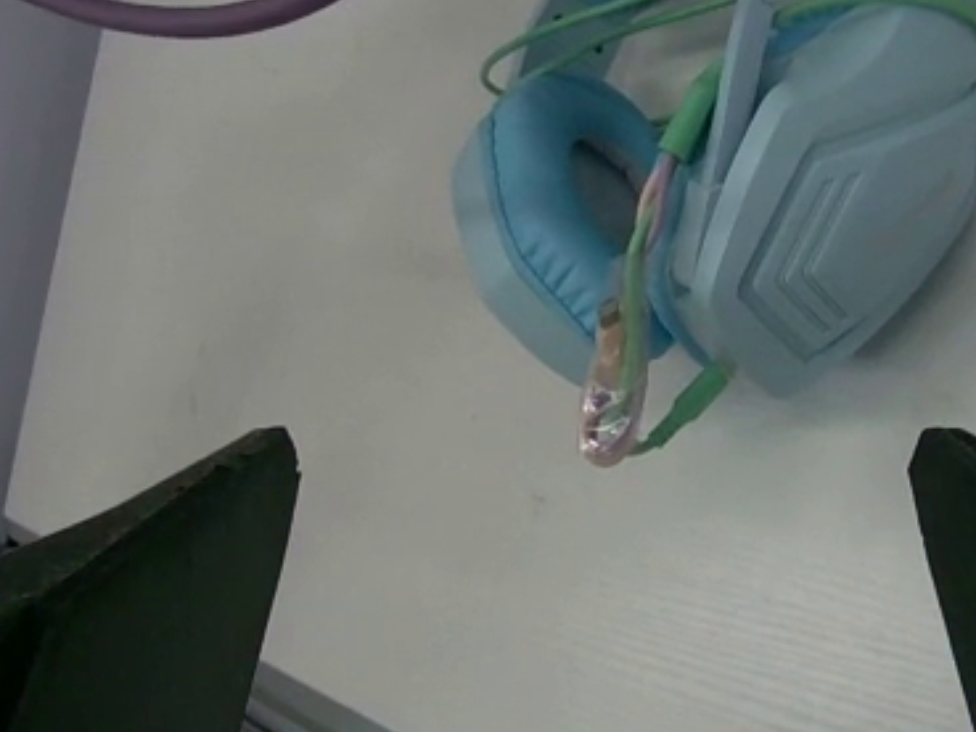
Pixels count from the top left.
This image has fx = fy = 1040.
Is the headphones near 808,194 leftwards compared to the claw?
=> No
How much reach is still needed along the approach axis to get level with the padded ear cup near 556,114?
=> 187 millimeters
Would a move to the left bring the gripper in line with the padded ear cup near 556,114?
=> Yes
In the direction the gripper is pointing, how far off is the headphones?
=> 116 millimeters
